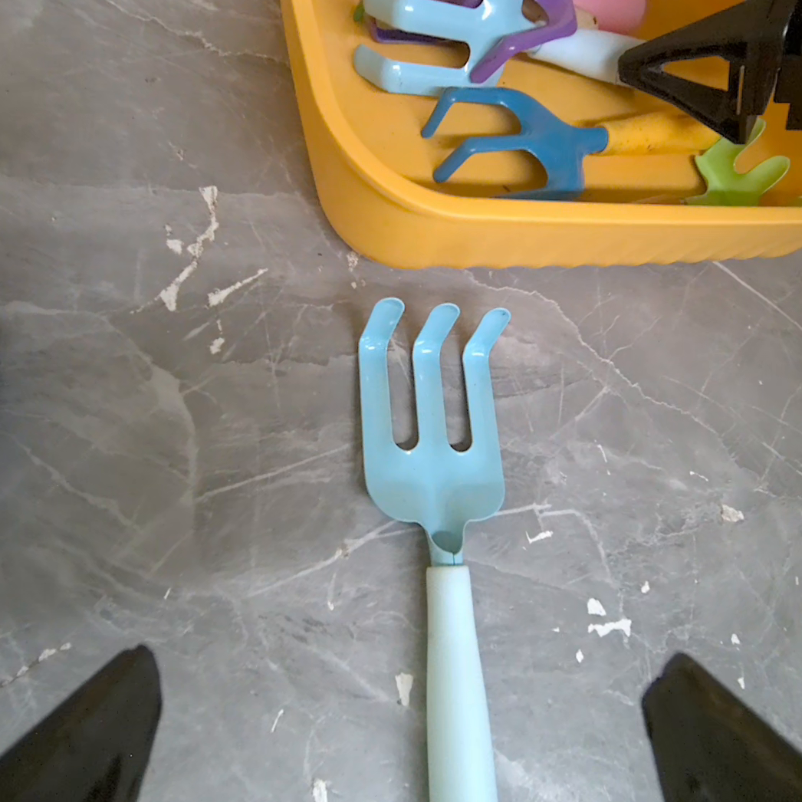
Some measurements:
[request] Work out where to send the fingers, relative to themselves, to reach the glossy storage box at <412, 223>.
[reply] Right 0.8 centimeters, up 5.2 centimeters, forward 14.5 centimeters.
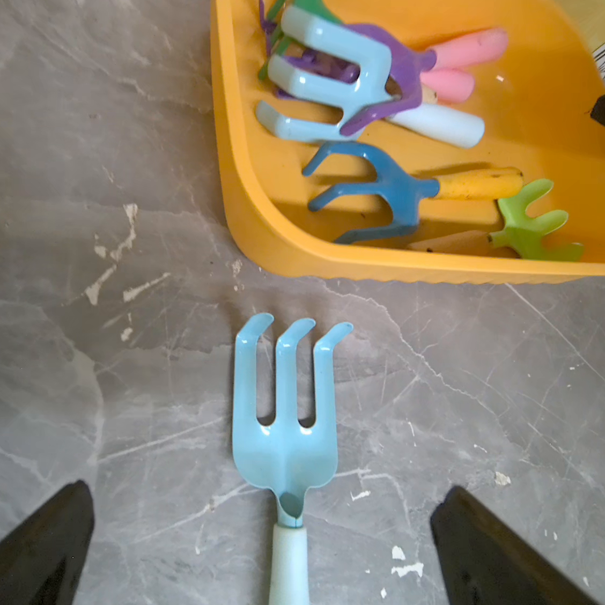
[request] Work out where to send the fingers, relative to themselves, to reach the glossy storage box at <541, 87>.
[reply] Right 27.7 centimeters, up 10.5 centimeters, forward 33.7 centimeters.
